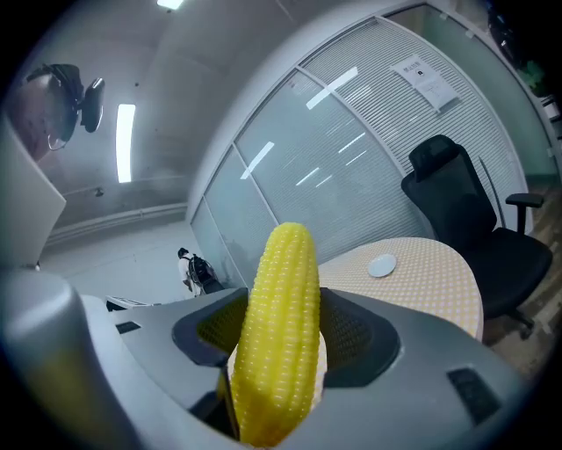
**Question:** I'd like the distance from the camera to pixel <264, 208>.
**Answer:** 4.4 feet.

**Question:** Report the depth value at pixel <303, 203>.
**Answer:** 3.6 feet.

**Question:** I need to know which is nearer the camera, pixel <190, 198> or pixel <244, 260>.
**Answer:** pixel <244, 260>

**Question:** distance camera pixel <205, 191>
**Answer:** 6.4 feet from the camera.

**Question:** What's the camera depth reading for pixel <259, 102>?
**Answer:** Around 3.5 feet.

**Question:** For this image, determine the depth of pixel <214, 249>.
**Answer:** Somewhere near 7.1 feet.

